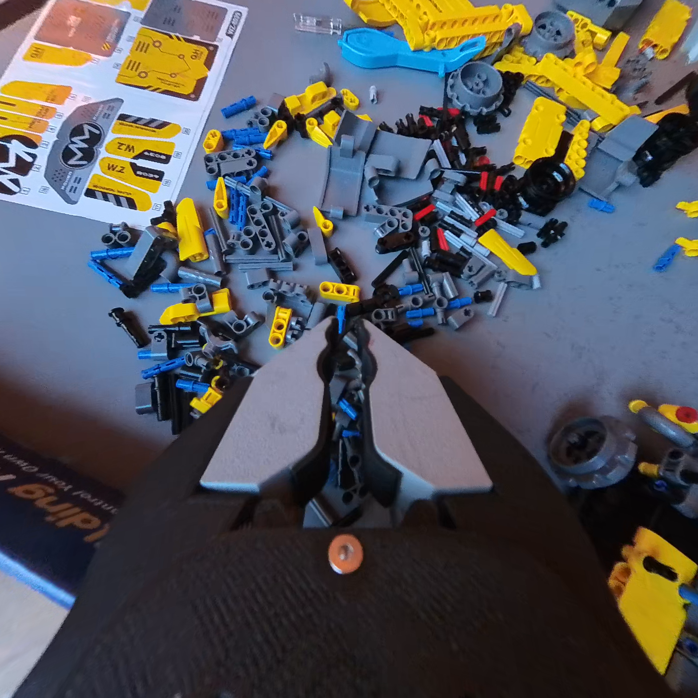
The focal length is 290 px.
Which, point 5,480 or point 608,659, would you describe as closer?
point 608,659

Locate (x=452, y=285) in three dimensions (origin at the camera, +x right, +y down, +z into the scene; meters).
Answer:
(0.061, -0.037, 0.172)

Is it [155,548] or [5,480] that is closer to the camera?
[155,548]

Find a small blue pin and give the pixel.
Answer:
(341, 315)

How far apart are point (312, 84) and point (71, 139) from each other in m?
0.16

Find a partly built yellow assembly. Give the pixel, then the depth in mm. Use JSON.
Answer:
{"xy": [453, 22], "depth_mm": 208}

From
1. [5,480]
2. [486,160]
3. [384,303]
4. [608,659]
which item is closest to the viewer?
[608,659]

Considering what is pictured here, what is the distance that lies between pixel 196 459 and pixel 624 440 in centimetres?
17.0

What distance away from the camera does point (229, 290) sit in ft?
0.56

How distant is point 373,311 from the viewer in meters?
0.17

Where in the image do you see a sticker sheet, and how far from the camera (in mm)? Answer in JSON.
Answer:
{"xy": [113, 94], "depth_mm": 191}

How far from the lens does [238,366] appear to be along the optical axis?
156mm

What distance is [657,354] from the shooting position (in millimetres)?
182

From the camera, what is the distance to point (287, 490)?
67 millimetres

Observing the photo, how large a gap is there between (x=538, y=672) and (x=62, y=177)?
0.28 m

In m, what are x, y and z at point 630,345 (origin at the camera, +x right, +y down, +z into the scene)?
(0.175, -0.002, 0.182)

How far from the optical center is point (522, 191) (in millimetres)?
188

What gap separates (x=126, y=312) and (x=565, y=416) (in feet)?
0.84

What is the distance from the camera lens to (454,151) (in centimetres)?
19.5

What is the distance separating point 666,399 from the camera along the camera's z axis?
0.577 ft
